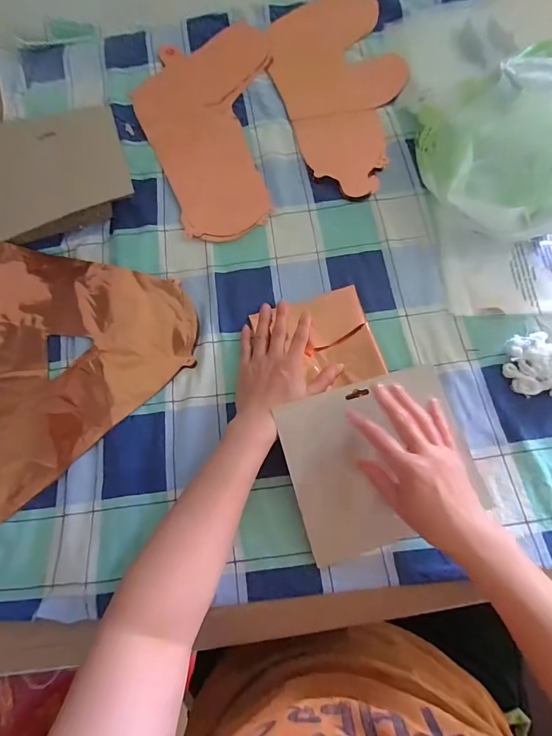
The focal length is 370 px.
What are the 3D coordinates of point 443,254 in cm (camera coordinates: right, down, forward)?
(21.4, -14.4, 47.3)

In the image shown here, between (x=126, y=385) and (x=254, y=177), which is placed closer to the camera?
(x=126, y=385)

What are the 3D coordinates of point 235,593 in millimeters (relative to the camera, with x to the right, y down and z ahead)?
(-40, 221, 364)

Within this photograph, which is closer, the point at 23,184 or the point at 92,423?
the point at 92,423

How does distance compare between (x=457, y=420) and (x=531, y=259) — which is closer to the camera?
(x=457, y=420)

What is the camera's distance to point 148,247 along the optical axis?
50.2 cm

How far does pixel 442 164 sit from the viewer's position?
17.34 inches

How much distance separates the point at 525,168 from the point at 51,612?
0.74 metres

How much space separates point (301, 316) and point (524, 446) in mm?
284

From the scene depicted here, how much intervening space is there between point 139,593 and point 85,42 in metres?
0.85

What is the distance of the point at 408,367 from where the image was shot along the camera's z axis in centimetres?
43.4

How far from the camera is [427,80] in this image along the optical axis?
56.8 centimetres

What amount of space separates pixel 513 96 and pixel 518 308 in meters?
0.23

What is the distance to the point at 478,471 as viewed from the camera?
393 mm

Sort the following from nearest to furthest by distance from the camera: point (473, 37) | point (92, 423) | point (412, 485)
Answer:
point (412, 485), point (92, 423), point (473, 37)

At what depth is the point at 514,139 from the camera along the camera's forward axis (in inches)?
18.14

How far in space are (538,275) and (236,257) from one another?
1.252ft

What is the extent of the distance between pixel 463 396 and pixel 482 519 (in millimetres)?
139

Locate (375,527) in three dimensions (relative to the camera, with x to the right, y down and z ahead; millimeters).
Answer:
(102, 163, 380)

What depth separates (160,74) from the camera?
2.054ft

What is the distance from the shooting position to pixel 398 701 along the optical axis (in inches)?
12.04

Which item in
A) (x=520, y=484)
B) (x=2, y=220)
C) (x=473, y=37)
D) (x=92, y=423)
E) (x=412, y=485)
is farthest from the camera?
(x=473, y=37)

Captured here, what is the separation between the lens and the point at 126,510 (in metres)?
0.39
